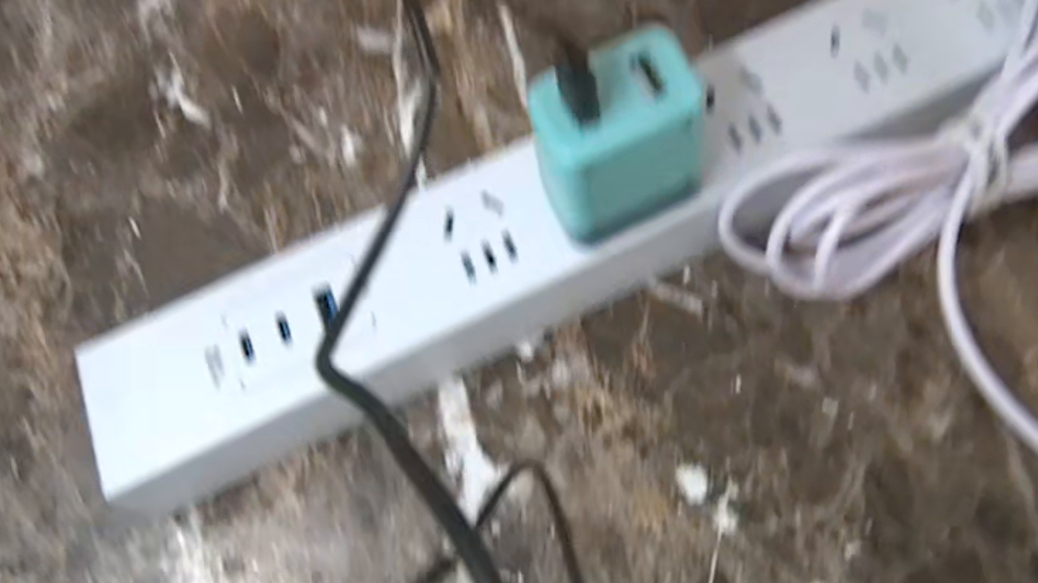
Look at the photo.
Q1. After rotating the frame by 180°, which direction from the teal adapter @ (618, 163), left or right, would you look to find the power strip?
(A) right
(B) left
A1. (A)

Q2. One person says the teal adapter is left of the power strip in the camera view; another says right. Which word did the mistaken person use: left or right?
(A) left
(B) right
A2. (A)

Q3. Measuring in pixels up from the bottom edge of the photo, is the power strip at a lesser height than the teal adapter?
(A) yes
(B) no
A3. (A)

